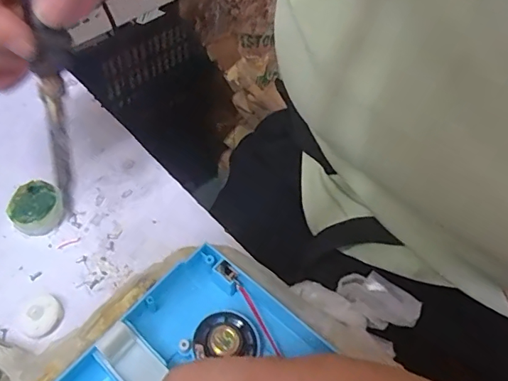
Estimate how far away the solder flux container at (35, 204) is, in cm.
29.8
